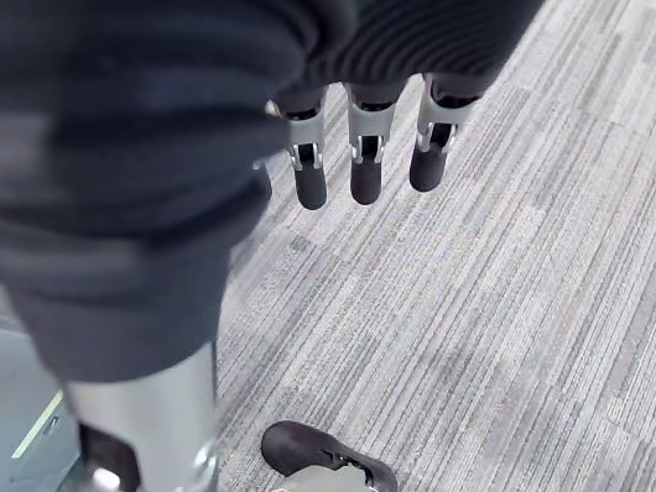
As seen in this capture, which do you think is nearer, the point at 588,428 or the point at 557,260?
the point at 588,428

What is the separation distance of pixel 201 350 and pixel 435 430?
55.5 centimetres

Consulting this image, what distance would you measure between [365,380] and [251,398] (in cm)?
16.9

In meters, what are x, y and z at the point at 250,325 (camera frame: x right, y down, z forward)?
(-0.122, 0.126, 0.604)

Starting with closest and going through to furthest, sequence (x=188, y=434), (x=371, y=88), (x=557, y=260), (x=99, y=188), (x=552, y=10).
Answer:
(x=99, y=188) < (x=188, y=434) < (x=371, y=88) < (x=557, y=260) < (x=552, y=10)

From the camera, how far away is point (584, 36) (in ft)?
2.62

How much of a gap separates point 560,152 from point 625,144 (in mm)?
109

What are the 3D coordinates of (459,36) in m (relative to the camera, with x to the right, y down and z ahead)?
(0.026, -0.042, 0.082)

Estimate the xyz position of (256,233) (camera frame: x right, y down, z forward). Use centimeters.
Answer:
(-12.3, -2.2, 66.6)

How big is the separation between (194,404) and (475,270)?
2.007 feet

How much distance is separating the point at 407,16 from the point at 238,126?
0.134 ft

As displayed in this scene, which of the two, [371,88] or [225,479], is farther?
[225,479]

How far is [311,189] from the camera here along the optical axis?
0.19 m

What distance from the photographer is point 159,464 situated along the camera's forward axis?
2.66 inches

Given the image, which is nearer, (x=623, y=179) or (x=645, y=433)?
(x=645, y=433)

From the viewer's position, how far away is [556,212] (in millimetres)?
661

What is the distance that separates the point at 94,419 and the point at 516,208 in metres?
0.70

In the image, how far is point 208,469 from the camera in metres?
0.08

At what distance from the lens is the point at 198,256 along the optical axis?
59 millimetres

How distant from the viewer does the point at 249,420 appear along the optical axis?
55.0 centimetres

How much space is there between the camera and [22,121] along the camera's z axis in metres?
0.04

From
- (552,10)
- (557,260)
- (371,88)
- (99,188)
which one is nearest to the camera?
(99,188)

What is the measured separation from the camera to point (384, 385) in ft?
1.85
